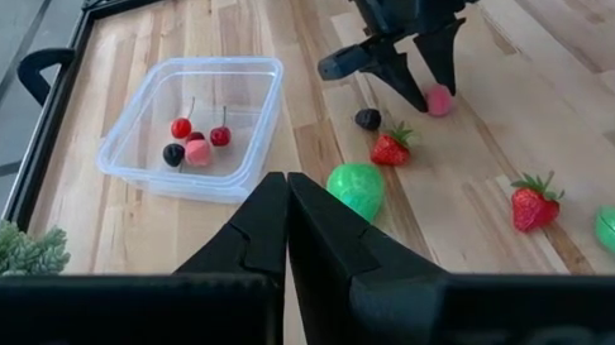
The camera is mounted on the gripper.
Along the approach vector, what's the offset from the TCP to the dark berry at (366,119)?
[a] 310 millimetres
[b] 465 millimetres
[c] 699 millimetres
a
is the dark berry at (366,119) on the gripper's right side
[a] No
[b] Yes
b
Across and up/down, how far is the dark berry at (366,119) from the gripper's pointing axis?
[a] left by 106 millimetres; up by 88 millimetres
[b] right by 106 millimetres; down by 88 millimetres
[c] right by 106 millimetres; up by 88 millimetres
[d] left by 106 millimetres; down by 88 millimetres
b
